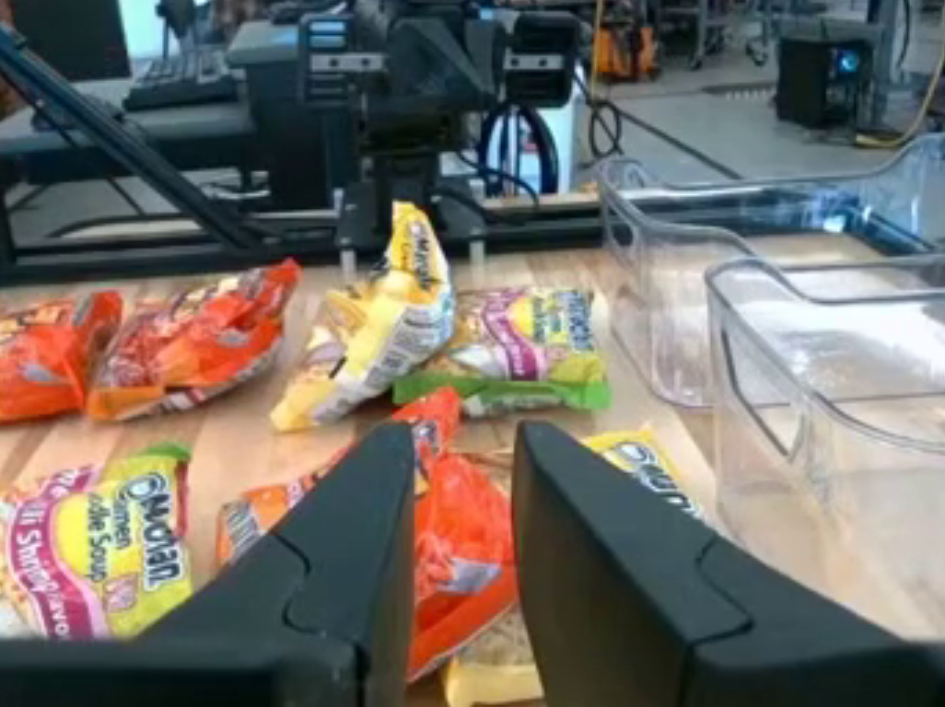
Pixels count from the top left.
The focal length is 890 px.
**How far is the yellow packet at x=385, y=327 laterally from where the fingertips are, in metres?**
left 0.010 metres

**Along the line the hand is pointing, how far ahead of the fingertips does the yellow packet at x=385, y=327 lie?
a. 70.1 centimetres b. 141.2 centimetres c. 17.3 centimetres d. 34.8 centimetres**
d

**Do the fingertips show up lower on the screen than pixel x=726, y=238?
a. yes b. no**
a

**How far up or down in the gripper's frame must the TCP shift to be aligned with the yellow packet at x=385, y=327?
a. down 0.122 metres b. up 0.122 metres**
a

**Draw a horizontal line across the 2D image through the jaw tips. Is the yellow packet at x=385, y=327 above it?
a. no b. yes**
b

